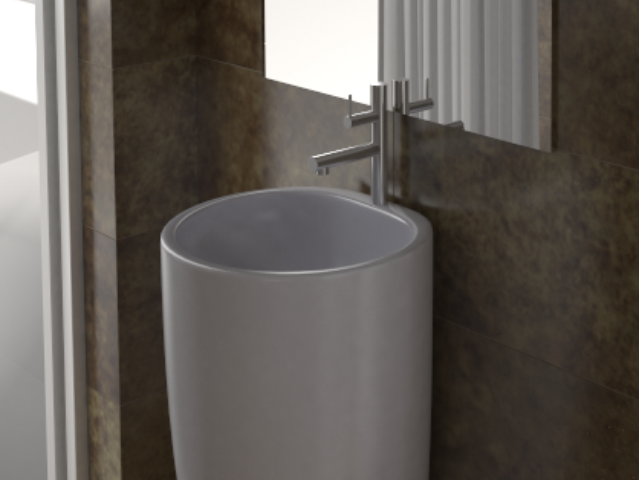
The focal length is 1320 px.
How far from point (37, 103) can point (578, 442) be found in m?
1.37

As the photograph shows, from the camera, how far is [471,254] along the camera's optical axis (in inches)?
91.7

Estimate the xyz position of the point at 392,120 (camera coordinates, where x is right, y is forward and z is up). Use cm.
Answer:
(13, 241, 21)

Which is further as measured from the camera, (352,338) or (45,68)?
(45,68)

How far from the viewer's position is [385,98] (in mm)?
2364

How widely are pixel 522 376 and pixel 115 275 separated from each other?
38.5 inches

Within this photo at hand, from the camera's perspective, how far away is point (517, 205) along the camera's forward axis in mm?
2214

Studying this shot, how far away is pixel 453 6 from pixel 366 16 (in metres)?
0.23

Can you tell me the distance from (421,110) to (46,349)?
116cm

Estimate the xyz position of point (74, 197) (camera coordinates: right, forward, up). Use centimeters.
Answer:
(-52, 294, 10)

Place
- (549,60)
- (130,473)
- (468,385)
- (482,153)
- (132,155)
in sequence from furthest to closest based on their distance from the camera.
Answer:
1. (130,473)
2. (132,155)
3. (468,385)
4. (482,153)
5. (549,60)

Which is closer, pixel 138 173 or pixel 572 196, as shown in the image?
pixel 572 196

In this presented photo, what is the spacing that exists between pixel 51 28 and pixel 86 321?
64cm

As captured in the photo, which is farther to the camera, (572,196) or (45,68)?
(45,68)

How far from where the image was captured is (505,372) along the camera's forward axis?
2.33 meters

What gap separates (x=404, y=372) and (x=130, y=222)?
86 centimetres

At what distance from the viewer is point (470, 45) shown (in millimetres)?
2199

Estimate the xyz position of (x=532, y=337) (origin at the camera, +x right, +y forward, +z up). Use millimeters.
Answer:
(351, 2259, -156)

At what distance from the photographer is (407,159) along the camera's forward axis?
2403 mm

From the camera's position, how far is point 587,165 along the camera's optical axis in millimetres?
2071

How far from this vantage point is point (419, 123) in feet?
7.73

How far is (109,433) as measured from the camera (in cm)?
305

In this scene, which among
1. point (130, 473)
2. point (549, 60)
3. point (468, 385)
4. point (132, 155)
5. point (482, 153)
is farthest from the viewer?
point (130, 473)
